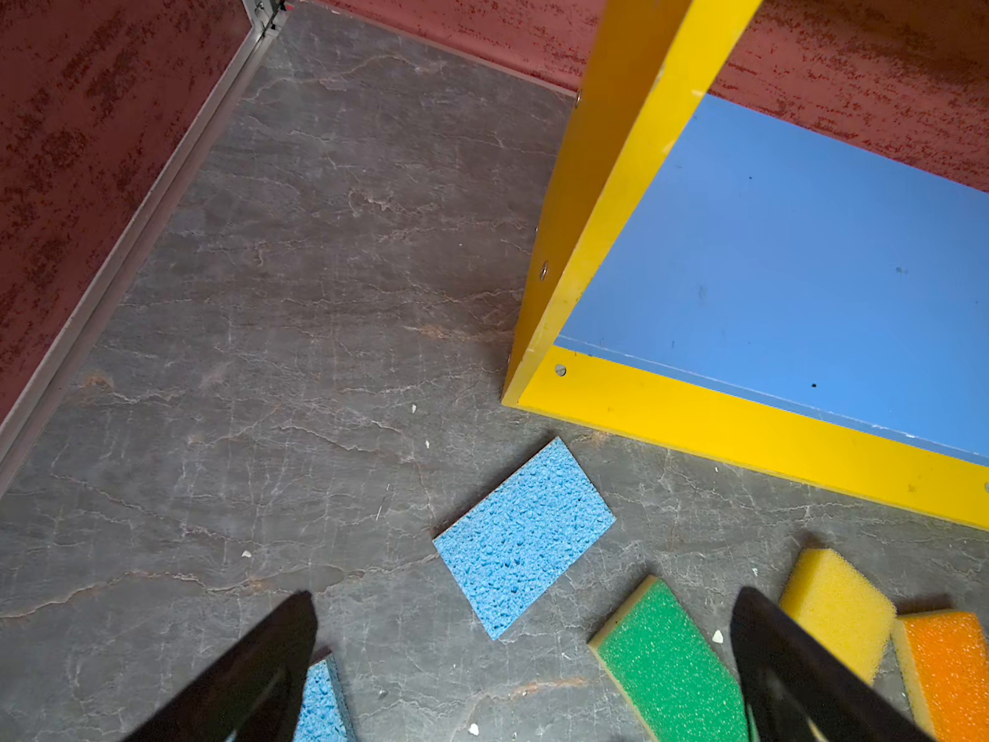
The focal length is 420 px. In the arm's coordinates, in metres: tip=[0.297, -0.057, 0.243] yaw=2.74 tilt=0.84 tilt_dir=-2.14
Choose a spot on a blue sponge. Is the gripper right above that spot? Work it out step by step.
Blue sponge: at (509, 549)
Going straight down, the gripper lands at: (466, 563)
Error right in the picture ≈ 0.030 m
Error up in the picture ≈ 0.008 m
Picture right, in the arm's axes = (cos(yaw), sin(yaw)) = (cos(2.74), sin(2.74)) = (-0.920, 0.391)
Picture up, in the arm's axes = (-sin(yaw), cos(yaw)) = (-0.391, -0.920)
Move = error right · picture right + error up · picture up = 0.030 · (-0.920, 0.391) + 0.008 · (-0.391, -0.920) = (-0.031, 0.004) m
New position = tip + move = (0.297, -0.057) + (-0.031, 0.004) = (0.266, -0.053) m
Distance to move = √((-0.031)² + 0.004²) = 0.031 m
Lined up (within 0.02 m)? 0.031 ≥ 0.02, so no
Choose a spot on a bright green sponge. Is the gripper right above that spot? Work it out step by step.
Bright green sponge: at (655, 653)
Going straight down, the gripper lands at: (466, 563)
Error right in the picture ≈ 0.135 m
Error up in the picture ≈ -0.056 m
Picture right, in the arm's axes = (cos(yaw), sin(yaw)) = (cos(2.74), sin(2.74)) = (-0.920, 0.391)
Picture up, in the arm's axes = (-sin(yaw), cos(yaw)) = (-0.391, -0.920)
Move = error right · picture right + error up · picture up = 0.135 · (-0.920, 0.391) + (-0.056) · (-0.391, -0.920) = (-0.102, 0.104) m
New position = tip + move = (0.297, -0.057) + (-0.102, 0.104) = (0.195, 0.047) m
Distance to move = √((-0.102)² + 0.104²) = 0.146 m
Lined up (within 0.02 m)? 0.146 ≥ 0.02, so no
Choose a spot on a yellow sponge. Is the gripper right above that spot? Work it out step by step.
Yellow sponge: at (834, 603)
Going straight down, the gripper lands at: (466, 563)
Error right in the picture ≈ 0.283 m
Error up in the picture ≈ -0.030 m
Picture right, in the arm's axes = (cos(yaw), sin(yaw)) = (cos(2.74), sin(2.74)) = (-0.920, 0.391)
Picture up, in the arm's axes = (-sin(yaw), cos(yaw)) = (-0.391, -0.920)
Move = error right · picture right + error up · picture up = 0.283 · (-0.920, 0.391) + (-0.030) · (-0.391, -0.920) = (-0.249, 0.138) m
New position = tip + move = (0.297, -0.057) + (-0.249, 0.138) = (0.048, 0.081) m
Distance to move = √((-0.249)² + 0.138²) = 0.285 m
Lined up (within 0.02 m)? 0.285 ≥ 0.02, so no
